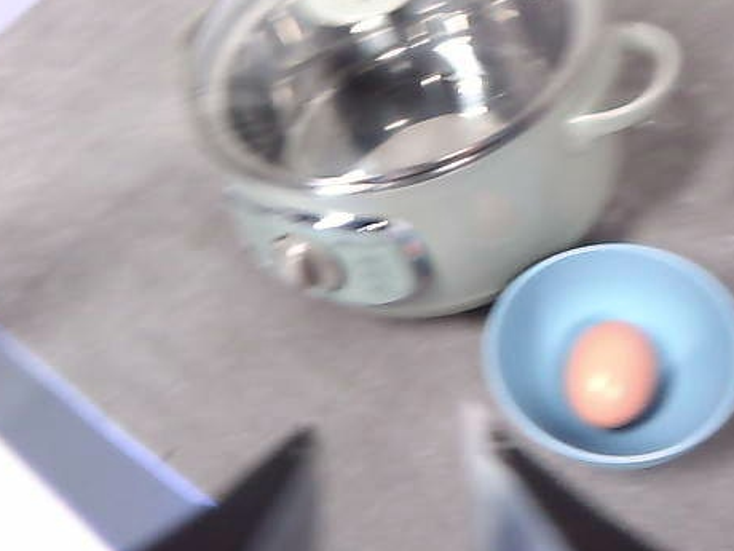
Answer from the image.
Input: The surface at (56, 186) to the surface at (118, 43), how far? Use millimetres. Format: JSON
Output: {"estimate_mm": 185}
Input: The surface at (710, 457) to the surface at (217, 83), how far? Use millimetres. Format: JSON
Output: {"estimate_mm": 345}
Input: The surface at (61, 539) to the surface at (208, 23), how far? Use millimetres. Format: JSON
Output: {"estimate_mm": 327}
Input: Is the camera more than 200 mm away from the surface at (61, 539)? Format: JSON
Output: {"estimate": true}
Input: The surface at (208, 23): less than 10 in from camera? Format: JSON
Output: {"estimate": false}
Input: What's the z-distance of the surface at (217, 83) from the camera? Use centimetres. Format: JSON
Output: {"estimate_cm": 43.9}
